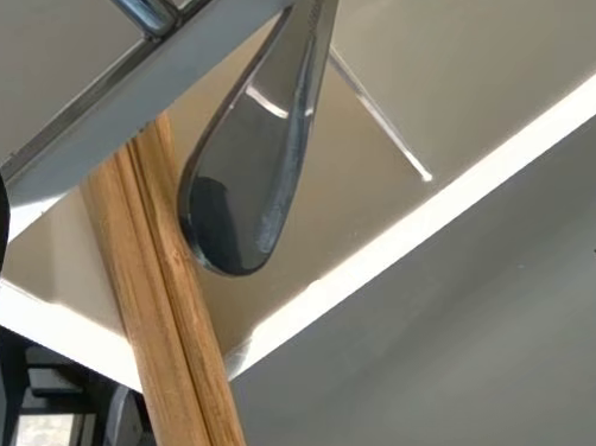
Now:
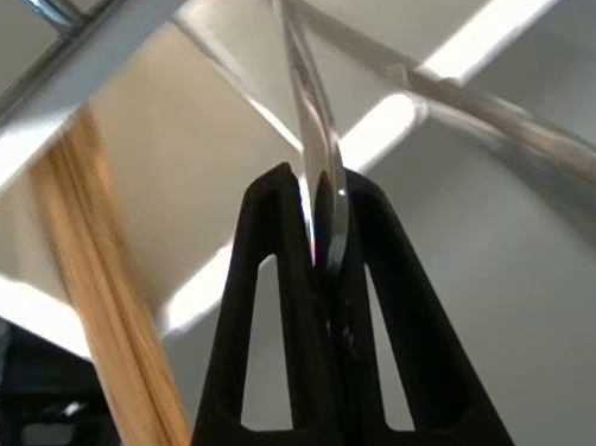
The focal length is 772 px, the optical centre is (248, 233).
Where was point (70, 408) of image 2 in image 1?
hidden
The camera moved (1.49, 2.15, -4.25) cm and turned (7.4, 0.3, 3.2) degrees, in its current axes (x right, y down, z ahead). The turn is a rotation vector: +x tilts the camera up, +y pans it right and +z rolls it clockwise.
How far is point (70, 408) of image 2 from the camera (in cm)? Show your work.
In image 1: hidden, so can't triangulate
Estimated depth: about 74.0 cm
